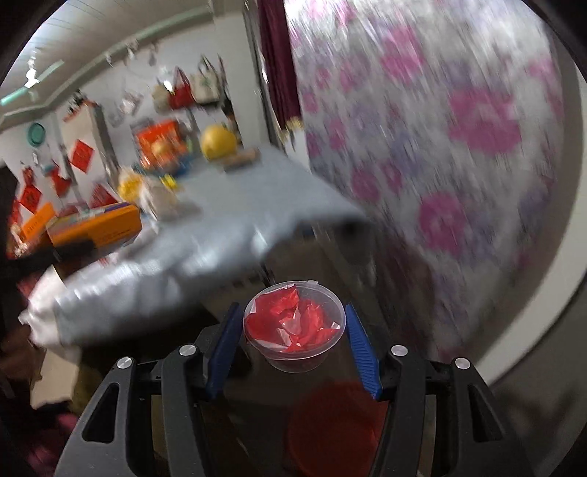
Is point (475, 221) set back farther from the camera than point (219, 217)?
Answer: nope
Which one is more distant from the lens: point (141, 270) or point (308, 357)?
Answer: point (141, 270)
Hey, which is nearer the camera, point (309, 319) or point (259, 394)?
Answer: point (309, 319)
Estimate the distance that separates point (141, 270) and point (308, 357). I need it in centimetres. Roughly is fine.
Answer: 25 centimetres
